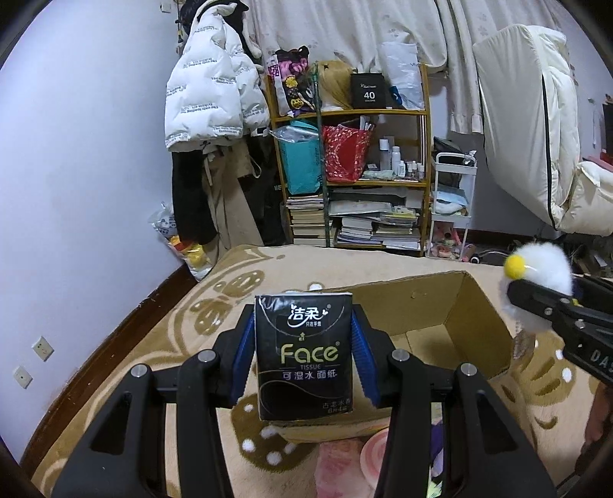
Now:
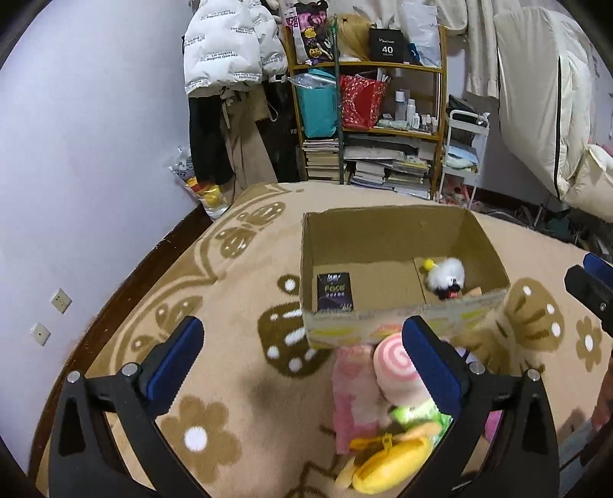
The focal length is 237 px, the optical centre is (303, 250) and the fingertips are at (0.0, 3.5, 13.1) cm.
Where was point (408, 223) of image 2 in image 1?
[398, 296]
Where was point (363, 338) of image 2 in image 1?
[349, 435]
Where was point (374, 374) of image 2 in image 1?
[361, 472]
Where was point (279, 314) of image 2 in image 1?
[254, 405]
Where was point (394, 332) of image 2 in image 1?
[385, 428]
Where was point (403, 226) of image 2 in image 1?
[393, 300]
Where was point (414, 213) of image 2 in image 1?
[405, 285]
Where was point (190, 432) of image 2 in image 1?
out of view
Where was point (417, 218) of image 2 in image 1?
[408, 291]
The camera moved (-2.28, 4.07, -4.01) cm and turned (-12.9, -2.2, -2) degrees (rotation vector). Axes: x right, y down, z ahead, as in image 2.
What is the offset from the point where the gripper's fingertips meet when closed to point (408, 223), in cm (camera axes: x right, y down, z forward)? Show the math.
Same point in image 1: (398, 296)
Lens distortion: too large to triangulate
Estimated depth ≈ 31.0 cm
Right of the camera ≈ 14.9 cm
Down from the camera ≈ -3.8 cm
Offset = (right, down, depth) - fingertips = (14.9, -3.8, 31.0) - (0.0, 3.5, 13.1) = (14.9, -7.3, 17.9) cm
If I closed now, would that point be between the fingertips? no
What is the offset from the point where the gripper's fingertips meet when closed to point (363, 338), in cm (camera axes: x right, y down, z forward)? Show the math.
Same point in image 1: (349, 435)
Lens distortion: too large to triangulate
Estimated depth ≈ 25.8 cm
Right of the camera ≈ 7.1 cm
Down from the camera ≈ 10.4 cm
Offset = (right, down, depth) - fingertips = (7.1, 10.4, 25.8) - (0.0, 3.5, 13.1) = (7.1, 6.9, 12.7) cm
If I closed now, would that point be between the fingertips? no
